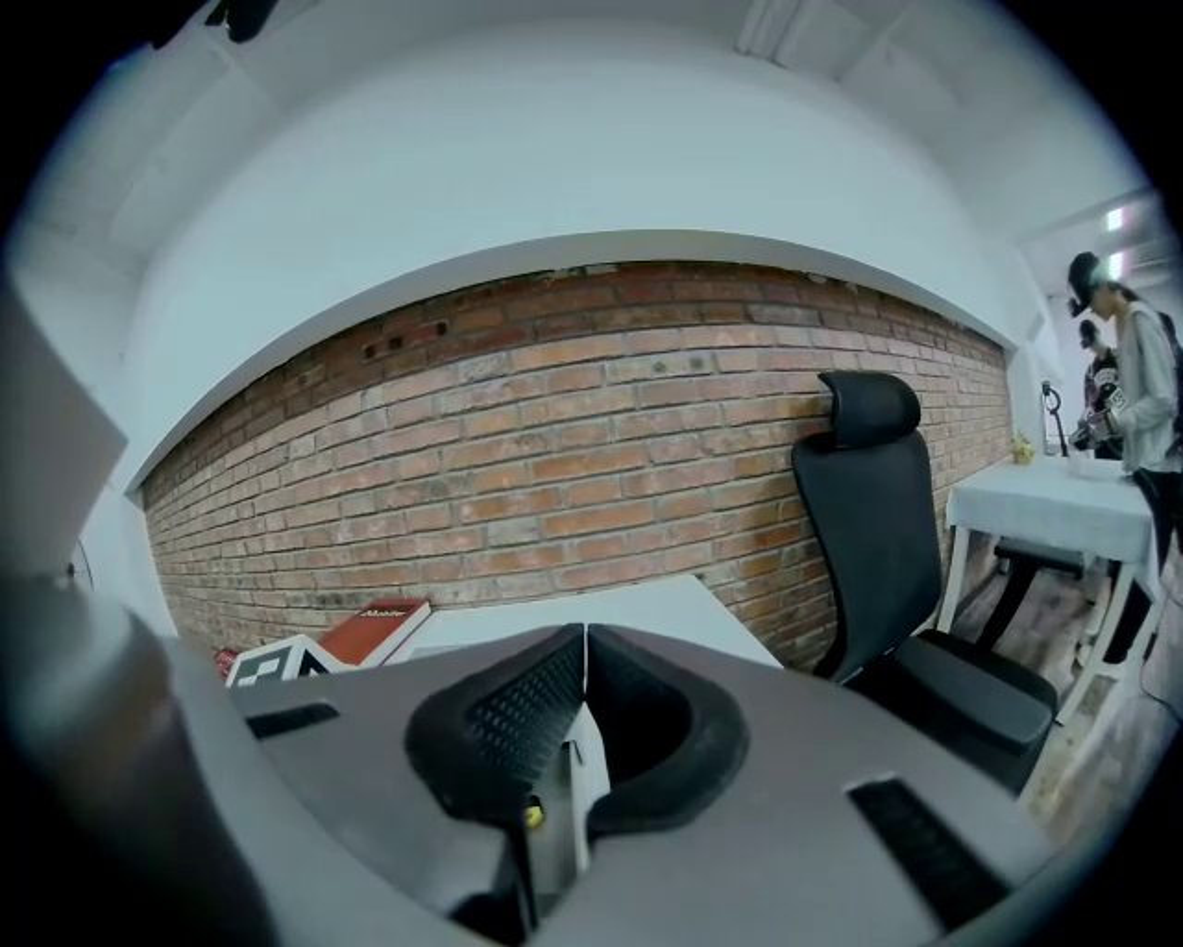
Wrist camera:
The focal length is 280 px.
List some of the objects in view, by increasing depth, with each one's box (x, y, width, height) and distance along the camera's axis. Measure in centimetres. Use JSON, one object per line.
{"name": "red book", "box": [318, 599, 113, 69], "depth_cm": 38.6}
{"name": "white table", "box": [390, 575, 390, 93], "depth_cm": 45.1}

